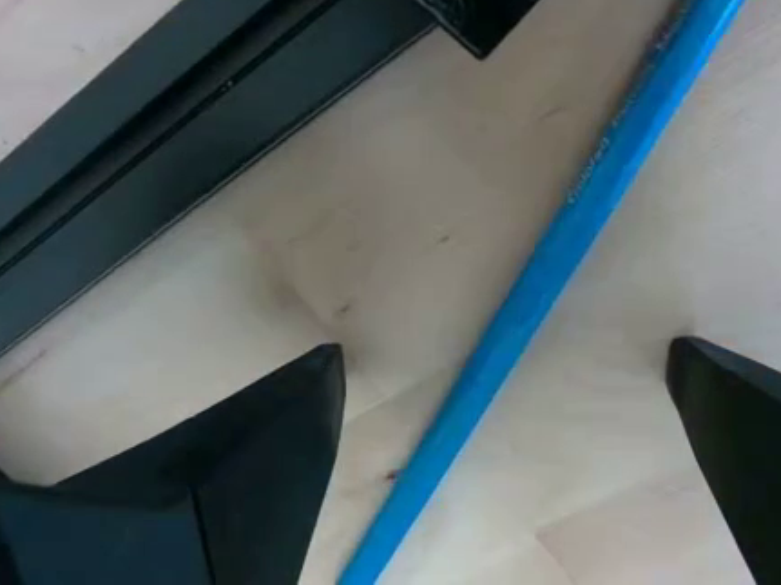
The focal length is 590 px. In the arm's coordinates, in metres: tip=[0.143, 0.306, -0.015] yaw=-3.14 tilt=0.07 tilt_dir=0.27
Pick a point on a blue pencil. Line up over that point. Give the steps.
Blue pencil: pixel (615, 158)
Where the gripper would land: (507, 367)
Error right in the picture ≈ 0.014 m
Error up in the picture ≈ 0.041 m
Picture right, in the arm's axes = (cos(yaw), sin(yaw)) = (cos(-3.14), sin(-3.14)) = (-1.000, -0.002)
Picture up, in the arm's axes = (-sin(yaw), cos(yaw)) = (0.002, -1.000)
Move = error right · picture right + error up · picture up = 0.014 · (-1.000, -0.002) + 0.041 · (0.002, -1.000) = (-0.014, -0.041) m
Target = tip + move = (0.143, 0.306) + (-0.014, -0.041) = (0.129, 0.265) m
Length of the move = √((-0.014)² + (-0.041)²) = 0.043 m
Lined up before the move (within 0.02 m)? 0.043 ≥ 0.02, so no
